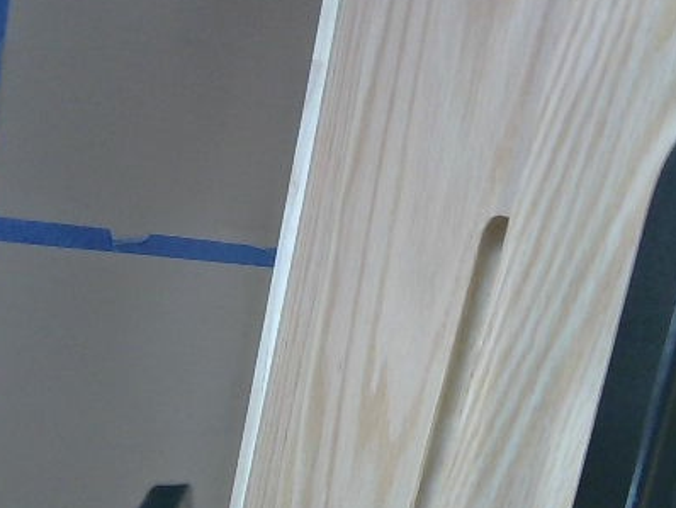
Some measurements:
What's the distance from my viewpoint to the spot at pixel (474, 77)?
24.5 cm

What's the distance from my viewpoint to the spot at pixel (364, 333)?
29.6 cm

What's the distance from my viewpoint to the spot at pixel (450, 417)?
24.1 cm

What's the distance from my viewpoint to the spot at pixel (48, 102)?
31.9 cm

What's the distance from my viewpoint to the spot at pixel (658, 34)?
18.5 cm

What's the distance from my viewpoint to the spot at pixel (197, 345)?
37.4 cm

